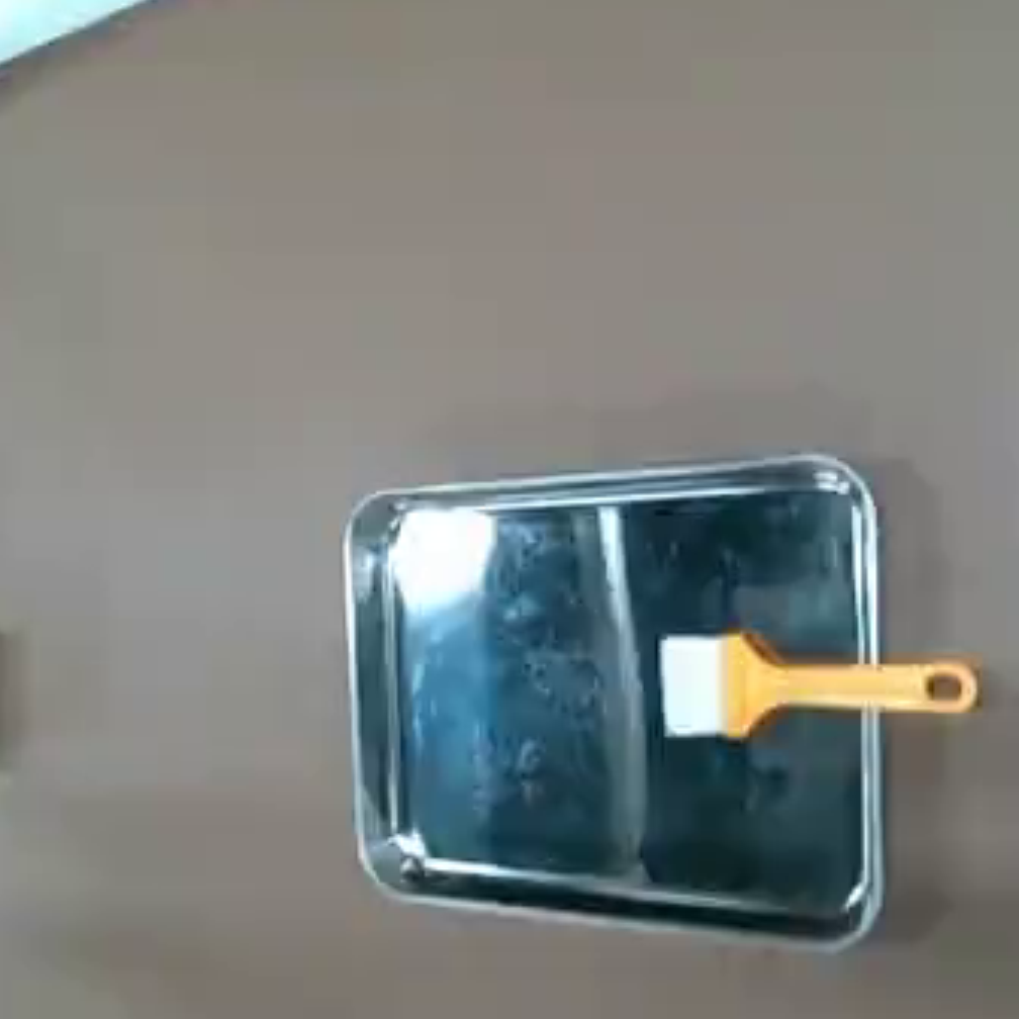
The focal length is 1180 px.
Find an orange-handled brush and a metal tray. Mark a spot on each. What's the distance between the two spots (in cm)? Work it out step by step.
Orange-handled brush: at (723, 683), depth ~ 51.1 cm
Metal tray: at (523, 777), depth ~ 57.1 cm
Difference in the image plane ~ 10.0 cm
Depth difference = 57.1 - 51.1 = 6.0 cm
Straight-line distance = sqrt(difference in the image plane**2 + depth difference**2) = sqrt(10.0**2 + 6.0**2) = 11.7 cm
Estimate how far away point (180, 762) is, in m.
0.69
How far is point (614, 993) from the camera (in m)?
0.55
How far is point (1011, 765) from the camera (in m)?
0.46
